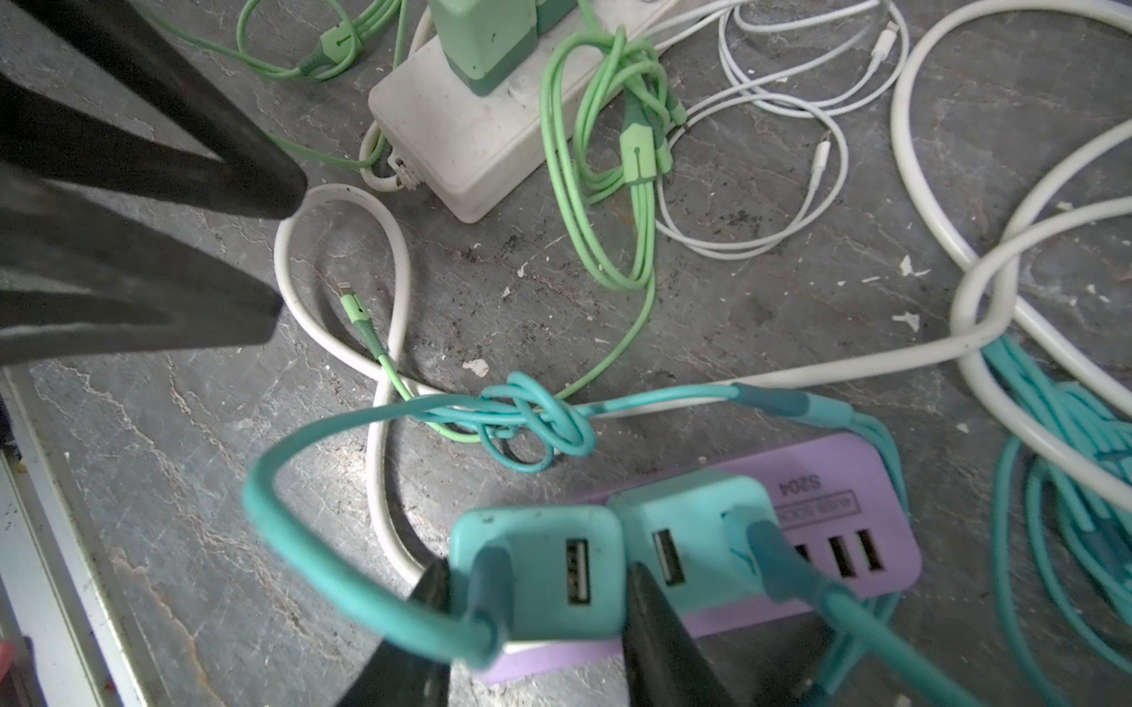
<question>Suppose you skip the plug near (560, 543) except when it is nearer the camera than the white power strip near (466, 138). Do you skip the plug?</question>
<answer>no</answer>
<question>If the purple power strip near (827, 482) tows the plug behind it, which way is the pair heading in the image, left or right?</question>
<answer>right</answer>
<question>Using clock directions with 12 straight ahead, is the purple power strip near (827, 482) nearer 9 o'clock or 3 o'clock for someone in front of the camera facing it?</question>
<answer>9 o'clock</answer>
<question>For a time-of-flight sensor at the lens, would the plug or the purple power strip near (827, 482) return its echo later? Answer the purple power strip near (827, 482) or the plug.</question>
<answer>the purple power strip</answer>
